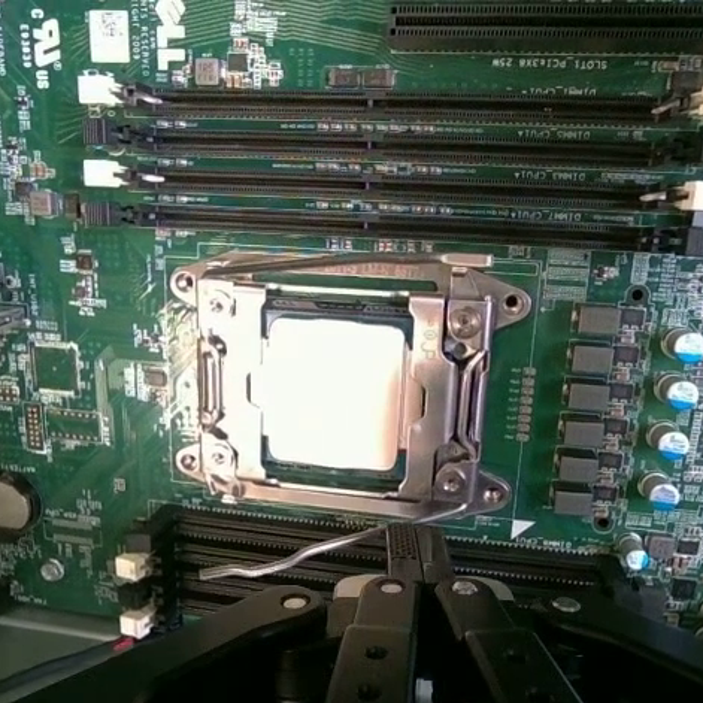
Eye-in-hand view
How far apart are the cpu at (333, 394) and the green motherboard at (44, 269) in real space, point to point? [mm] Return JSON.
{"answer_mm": 98}

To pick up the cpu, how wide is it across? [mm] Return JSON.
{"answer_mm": 42}

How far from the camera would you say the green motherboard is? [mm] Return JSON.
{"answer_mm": 178}

